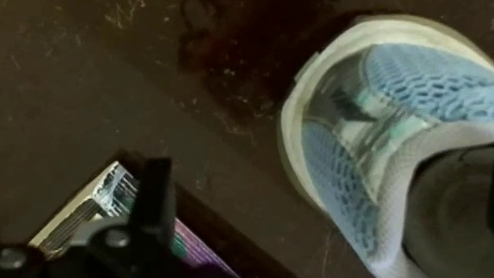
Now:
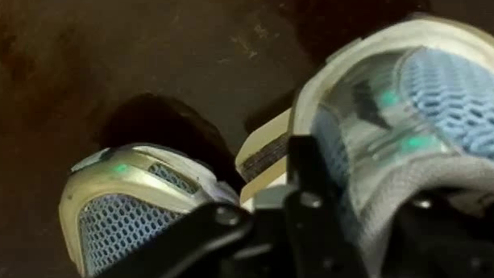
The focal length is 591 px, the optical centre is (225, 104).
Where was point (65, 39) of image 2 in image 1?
out of view
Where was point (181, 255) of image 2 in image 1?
on the gripper
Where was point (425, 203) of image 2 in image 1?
on the gripper
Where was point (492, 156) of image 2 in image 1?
moved
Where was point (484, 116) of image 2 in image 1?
moved
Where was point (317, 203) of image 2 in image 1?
on the gripper
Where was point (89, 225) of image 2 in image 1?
out of view
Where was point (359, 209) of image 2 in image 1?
on the gripper
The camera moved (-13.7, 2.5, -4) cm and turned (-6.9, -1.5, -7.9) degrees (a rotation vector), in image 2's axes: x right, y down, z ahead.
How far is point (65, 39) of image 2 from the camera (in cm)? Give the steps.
In image 1: out of view, so can't triangulate
Depth ≈ 32.7 cm
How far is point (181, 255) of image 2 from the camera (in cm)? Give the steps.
In image 1: it moves with the camera, so can't triangulate
Depth ≈ 10.6 cm
